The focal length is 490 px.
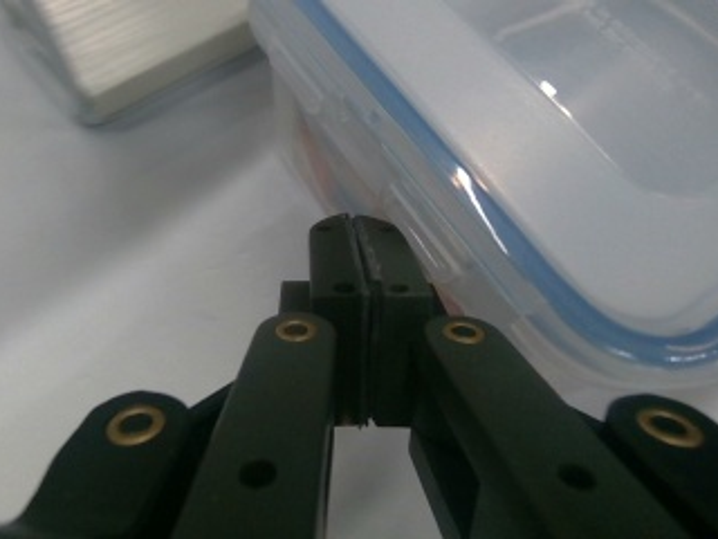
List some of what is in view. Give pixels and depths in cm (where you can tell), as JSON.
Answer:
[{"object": "lidded box", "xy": [562, 169]}, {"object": "table", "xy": [12, 304], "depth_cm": 12.6}]

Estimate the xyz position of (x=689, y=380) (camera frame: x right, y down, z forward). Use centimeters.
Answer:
(8.3, 2.8, 12.8)

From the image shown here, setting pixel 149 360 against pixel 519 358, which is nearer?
pixel 519 358

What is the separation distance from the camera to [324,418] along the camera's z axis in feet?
0.20

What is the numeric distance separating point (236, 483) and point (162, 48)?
15.0 centimetres

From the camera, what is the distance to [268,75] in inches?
6.87

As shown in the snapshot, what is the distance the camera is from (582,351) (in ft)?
0.39

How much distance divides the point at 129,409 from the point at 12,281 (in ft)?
0.31

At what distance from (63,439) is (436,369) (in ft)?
0.32

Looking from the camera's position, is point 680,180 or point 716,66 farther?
point 716,66

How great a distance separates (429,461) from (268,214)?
9.4 cm

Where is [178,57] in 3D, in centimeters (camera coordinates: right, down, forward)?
(-5.9, -6.9, 15.4)

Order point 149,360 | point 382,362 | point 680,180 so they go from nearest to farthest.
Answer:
point 382,362
point 149,360
point 680,180

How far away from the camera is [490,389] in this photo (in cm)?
6.6

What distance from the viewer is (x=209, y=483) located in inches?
1.96

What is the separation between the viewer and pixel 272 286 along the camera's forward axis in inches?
5.46

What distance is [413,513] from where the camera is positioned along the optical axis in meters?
0.12

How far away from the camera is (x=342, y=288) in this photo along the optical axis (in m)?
0.09
